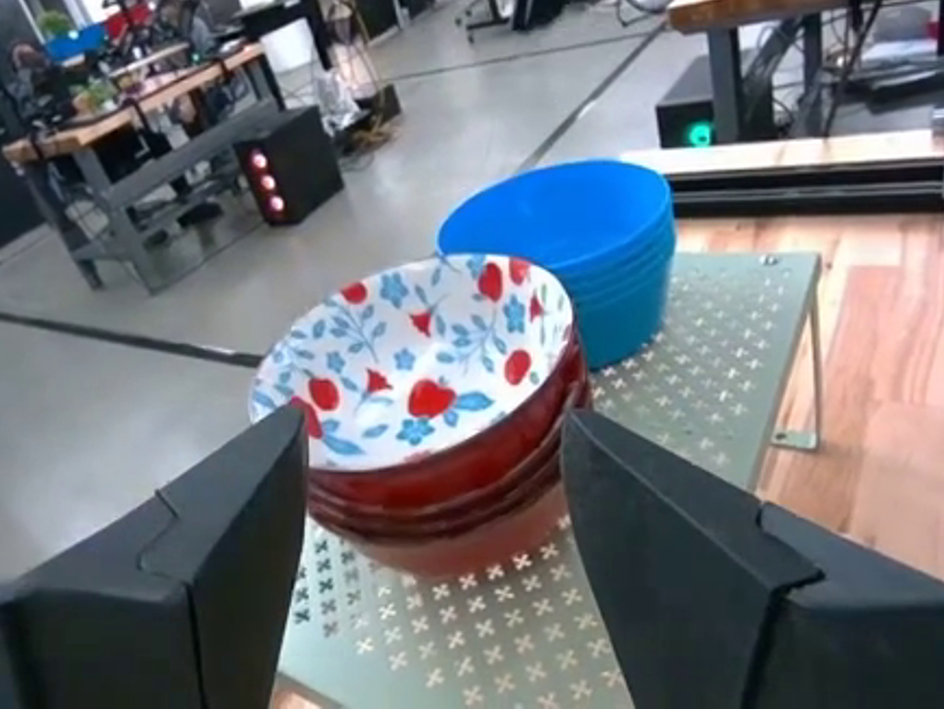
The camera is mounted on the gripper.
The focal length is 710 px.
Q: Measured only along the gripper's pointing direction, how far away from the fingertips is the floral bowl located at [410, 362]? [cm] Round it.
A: 19
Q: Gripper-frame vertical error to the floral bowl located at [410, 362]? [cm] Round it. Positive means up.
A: -6
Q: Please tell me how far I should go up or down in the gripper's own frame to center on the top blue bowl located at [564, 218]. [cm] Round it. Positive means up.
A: -3
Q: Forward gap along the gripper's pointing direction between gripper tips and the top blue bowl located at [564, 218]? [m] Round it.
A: 0.32
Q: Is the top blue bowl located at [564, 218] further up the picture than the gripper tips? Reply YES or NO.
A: YES
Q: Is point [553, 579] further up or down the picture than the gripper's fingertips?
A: down
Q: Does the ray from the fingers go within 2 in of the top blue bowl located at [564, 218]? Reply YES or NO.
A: NO
